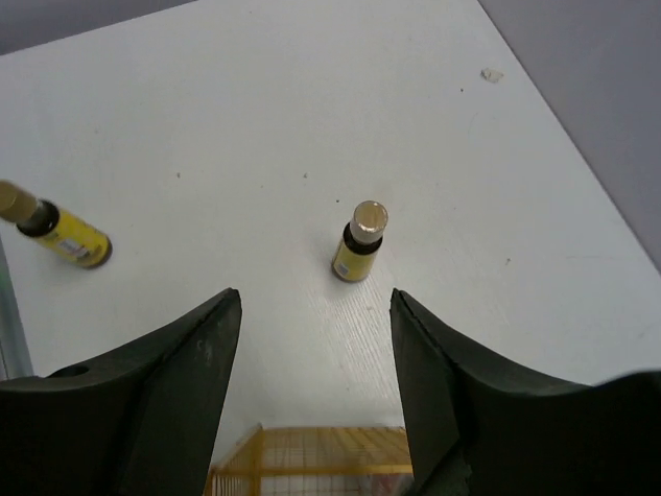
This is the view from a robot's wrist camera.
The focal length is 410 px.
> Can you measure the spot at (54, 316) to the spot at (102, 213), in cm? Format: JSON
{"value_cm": 12}
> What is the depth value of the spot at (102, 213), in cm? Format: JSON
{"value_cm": 47}
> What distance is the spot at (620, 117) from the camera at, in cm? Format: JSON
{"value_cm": 47}
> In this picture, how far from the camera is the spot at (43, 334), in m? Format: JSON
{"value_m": 0.43}
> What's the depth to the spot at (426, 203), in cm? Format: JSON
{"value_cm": 50}
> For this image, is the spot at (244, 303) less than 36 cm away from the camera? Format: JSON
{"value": false}
